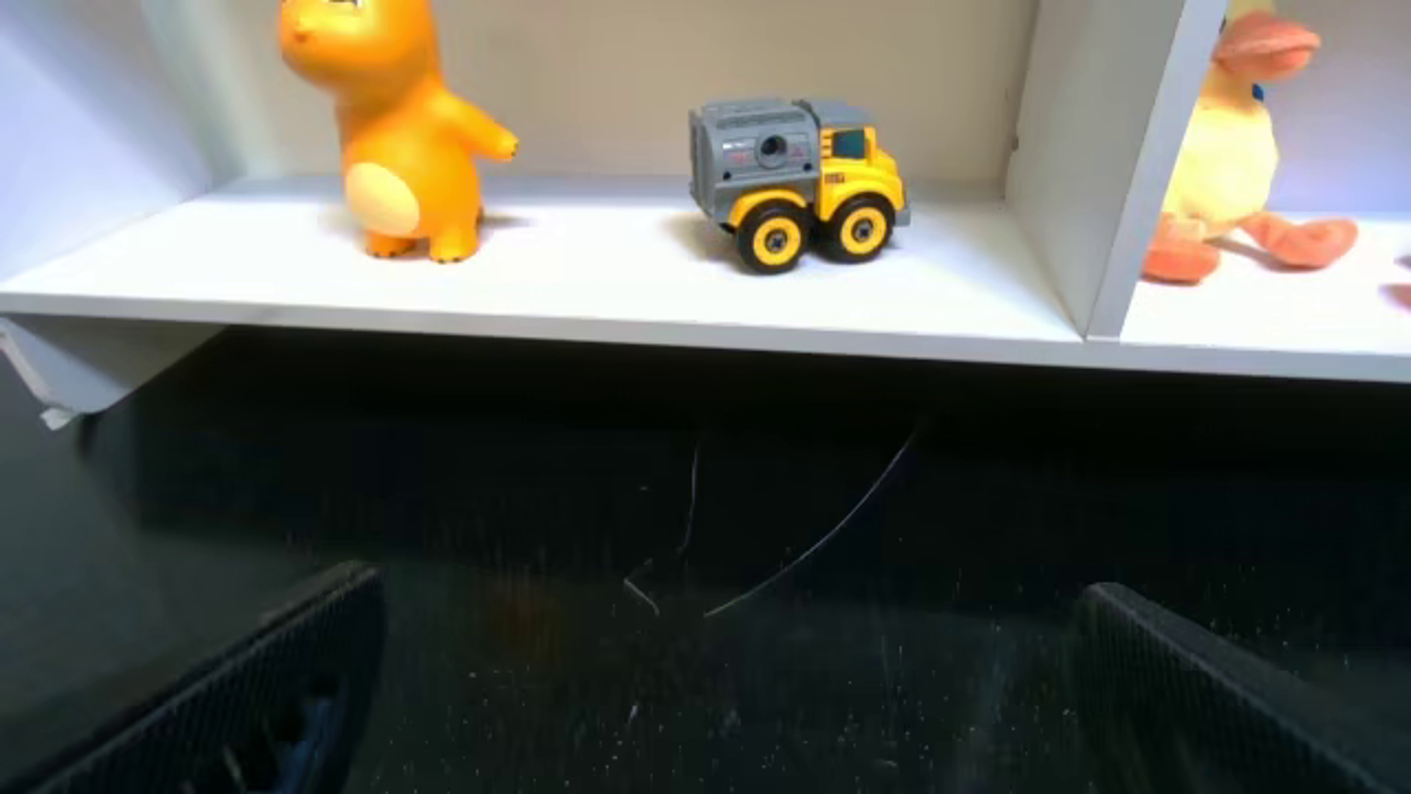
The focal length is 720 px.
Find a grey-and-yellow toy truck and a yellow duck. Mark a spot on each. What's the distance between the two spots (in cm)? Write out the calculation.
Grey-and-yellow toy truck: at (796, 177), depth ≈ 31.6 cm
Yellow duck: at (1226, 164), depth ≈ 31.0 cm
Gap in the image plane ≈ 18.8 cm
Depth gap = 31.6 - 31.0 = 0.6 cm
Straight-line distance = √(gap in the image plane² + depth gap²) = √(18.8² + 0.6²) = 18.8 cm
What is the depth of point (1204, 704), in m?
0.07
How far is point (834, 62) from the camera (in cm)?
40.9
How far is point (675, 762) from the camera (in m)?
0.23
